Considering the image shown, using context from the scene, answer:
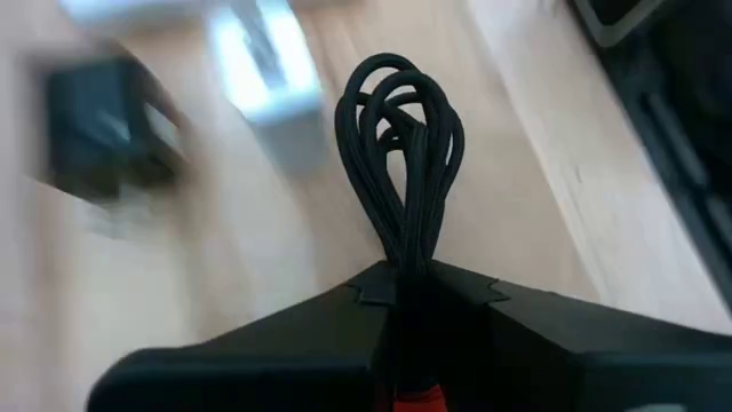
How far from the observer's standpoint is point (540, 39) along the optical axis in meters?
0.169

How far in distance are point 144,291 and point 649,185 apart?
20.2 cm

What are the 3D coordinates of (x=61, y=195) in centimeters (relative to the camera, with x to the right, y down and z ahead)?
(-11.8, -0.6, 14.0)

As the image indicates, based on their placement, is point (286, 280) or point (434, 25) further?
point (434, 25)

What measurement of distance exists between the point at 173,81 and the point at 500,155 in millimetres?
140

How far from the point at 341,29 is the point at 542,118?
9.7 cm

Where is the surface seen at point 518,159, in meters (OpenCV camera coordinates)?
(0.062, -0.021, 0.152)

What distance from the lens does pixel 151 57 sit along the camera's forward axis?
15.8cm

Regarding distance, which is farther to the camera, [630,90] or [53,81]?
[630,90]

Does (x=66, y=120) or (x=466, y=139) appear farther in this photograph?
(x=466, y=139)

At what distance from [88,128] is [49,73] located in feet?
0.078

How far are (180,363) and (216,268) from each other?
0.107 metres

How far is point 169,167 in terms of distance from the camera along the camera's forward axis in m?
0.133

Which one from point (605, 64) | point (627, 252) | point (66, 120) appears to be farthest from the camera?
point (605, 64)

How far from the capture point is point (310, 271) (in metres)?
0.137

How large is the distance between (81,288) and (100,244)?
1.7cm

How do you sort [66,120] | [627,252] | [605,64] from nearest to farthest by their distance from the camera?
1. [66,120]
2. [627,252]
3. [605,64]

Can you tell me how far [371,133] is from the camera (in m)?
0.105

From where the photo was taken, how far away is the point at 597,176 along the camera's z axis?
152mm

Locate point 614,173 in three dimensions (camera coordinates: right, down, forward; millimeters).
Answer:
(102, -15, 153)

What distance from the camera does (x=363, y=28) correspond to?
6.56 inches

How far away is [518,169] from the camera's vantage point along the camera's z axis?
15.1cm

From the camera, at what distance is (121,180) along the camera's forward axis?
0.407 ft
